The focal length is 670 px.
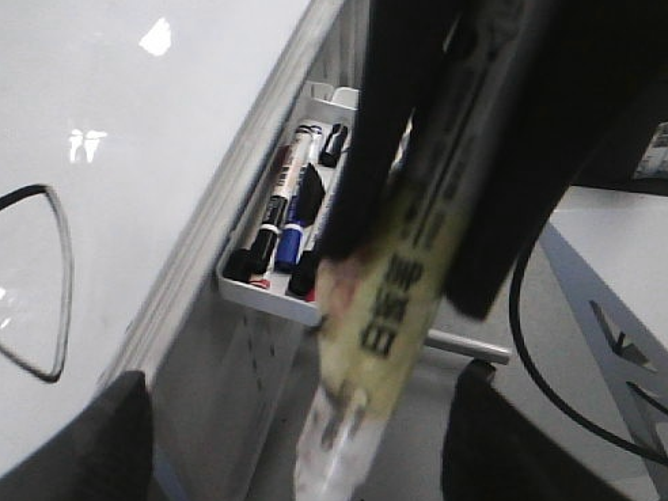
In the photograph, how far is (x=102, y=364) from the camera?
0.799ft

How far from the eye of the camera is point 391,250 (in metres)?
0.12

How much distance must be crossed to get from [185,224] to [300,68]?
0.13 metres

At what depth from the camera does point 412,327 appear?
4.72 inches

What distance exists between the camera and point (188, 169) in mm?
294

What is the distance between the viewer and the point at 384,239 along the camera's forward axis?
0.385 ft

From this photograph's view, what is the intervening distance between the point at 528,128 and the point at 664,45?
0.072ft

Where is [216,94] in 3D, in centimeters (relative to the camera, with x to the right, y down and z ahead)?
(-5.6, -7.5, 31.6)

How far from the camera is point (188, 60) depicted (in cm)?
30.8

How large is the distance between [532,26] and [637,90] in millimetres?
19

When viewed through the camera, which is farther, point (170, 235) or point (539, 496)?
point (170, 235)

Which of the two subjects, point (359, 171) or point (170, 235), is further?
point (170, 235)

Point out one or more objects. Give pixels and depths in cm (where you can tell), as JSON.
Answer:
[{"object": "black cable", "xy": [542, 382]}, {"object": "small white tray", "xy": [274, 288], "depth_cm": 48.0}]

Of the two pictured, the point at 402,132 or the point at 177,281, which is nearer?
the point at 402,132

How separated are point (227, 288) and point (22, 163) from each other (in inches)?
9.39

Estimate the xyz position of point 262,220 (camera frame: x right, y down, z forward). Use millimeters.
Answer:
(-55, -23, 512)

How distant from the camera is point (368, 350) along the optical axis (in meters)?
0.12

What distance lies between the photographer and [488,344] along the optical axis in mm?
1291
